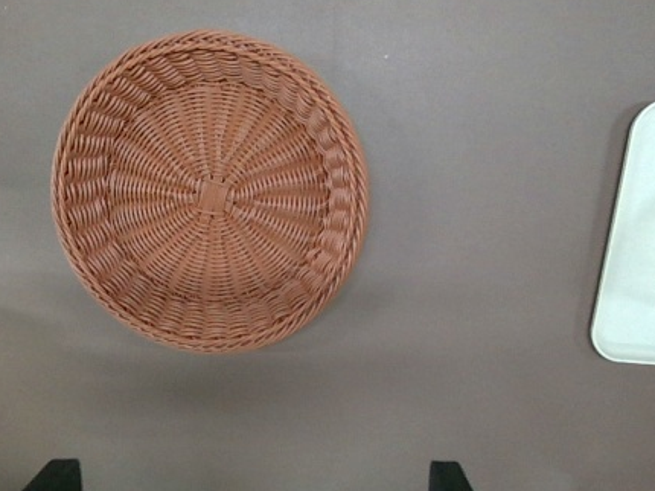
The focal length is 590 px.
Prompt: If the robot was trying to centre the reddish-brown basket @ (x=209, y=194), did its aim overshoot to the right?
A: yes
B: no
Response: A

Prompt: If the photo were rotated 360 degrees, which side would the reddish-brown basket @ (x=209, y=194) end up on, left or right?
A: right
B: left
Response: B

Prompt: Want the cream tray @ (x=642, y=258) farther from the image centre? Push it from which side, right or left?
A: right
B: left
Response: B

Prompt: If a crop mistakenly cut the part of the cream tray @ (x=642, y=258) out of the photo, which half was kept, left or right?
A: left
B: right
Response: A

